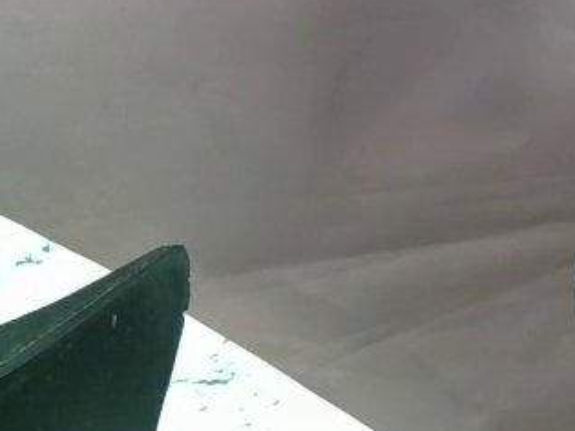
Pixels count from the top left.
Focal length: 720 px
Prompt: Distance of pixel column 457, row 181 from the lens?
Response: roughly 9 inches

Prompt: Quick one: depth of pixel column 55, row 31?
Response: roughly 9 inches

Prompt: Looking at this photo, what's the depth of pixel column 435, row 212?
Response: roughly 9 inches

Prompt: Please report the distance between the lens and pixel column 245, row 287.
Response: roughly 10 inches

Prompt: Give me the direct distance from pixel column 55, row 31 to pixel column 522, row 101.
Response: roughly 6 inches

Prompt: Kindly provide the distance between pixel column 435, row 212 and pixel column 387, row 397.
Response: roughly 3 inches

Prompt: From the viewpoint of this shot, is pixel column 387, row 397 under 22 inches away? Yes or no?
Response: yes

